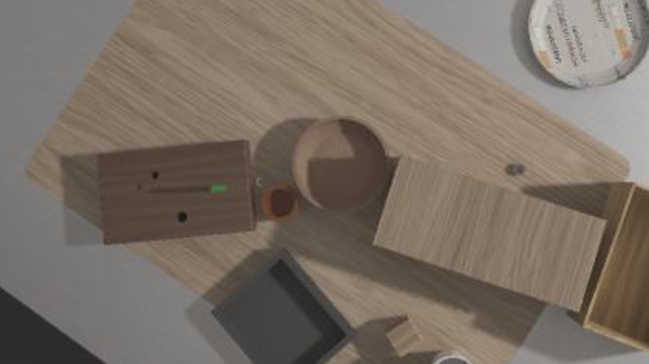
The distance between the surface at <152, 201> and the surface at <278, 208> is 14.3 centimetres.
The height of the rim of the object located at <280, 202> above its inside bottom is 1.9 centimetres.
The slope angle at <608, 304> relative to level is 0 degrees.
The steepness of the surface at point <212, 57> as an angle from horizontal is 0 degrees.
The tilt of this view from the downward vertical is 5 degrees.
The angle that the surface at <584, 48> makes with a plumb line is 90 degrees.
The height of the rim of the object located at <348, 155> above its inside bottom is 2.4 centimetres.
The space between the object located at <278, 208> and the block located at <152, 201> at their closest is 1.2 centimetres.
